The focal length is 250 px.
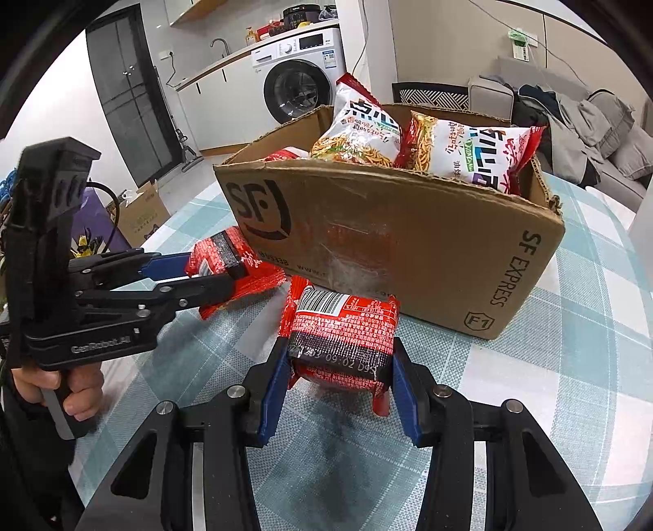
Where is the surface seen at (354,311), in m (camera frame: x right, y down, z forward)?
(0.007, 0.013, 0.113)

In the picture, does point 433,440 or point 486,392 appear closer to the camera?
point 433,440

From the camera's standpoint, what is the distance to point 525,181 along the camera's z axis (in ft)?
0.340

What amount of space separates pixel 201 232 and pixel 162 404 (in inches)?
10.54

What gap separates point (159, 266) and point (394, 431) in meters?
0.198

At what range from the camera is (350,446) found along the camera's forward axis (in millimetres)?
119

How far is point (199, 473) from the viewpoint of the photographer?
10.4cm

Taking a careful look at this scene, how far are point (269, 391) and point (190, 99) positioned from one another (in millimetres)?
2639

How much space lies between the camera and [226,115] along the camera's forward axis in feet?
5.227

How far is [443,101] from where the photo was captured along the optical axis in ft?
4.108

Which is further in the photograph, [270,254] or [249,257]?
[270,254]

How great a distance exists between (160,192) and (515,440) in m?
2.559

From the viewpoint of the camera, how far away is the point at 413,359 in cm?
14.6

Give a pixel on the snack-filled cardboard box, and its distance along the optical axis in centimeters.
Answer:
(408, 244), 11.3 centimeters

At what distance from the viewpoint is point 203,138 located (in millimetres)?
1900

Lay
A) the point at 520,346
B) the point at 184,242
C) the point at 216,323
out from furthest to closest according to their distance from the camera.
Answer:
the point at 184,242 → the point at 216,323 → the point at 520,346

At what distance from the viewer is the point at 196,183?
1637mm

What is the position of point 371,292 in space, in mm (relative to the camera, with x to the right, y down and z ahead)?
(21, 6, 160)
